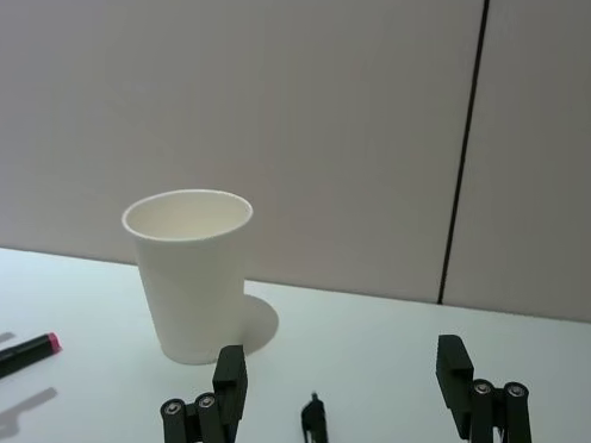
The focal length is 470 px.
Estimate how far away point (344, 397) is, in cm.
33.6
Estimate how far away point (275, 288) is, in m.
0.454
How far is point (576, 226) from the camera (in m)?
0.378
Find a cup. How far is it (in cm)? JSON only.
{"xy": [186, 228], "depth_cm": 37.7}
